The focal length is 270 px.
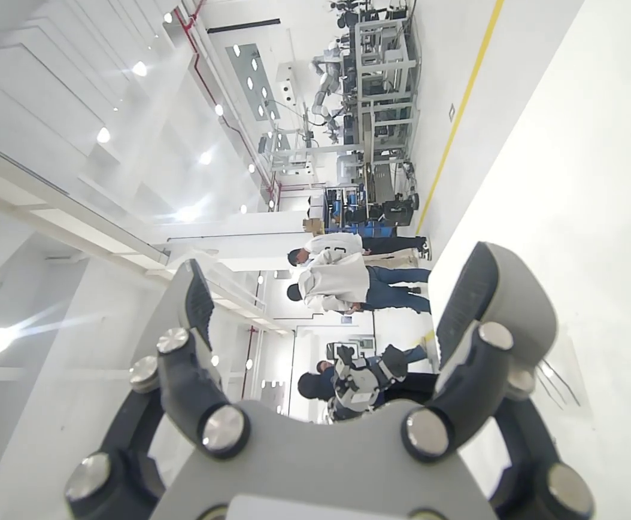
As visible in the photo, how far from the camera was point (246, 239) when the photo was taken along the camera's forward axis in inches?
269.27

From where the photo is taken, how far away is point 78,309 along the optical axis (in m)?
6.26

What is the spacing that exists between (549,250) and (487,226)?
16.0 cm

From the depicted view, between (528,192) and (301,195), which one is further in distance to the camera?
(301,195)

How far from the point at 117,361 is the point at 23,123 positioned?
5338mm

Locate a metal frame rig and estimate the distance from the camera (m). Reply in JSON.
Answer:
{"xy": [385, 66], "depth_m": 3.373}

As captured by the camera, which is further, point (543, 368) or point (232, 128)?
point (232, 128)

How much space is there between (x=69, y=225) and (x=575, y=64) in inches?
286.15

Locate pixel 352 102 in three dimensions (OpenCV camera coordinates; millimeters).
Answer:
(603, -2518, 4012)

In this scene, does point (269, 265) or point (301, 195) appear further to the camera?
point (301, 195)

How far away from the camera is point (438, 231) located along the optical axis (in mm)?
3026

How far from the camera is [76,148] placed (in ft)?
18.09

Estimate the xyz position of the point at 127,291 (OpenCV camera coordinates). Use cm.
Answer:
(-481.9, 76.2, 721.1)

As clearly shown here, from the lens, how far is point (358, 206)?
5298 mm

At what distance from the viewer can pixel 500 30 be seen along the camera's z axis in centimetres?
150.9

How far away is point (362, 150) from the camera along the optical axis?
4675 mm

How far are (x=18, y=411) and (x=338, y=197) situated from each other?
297.44 inches

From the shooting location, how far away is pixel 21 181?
14.774 ft
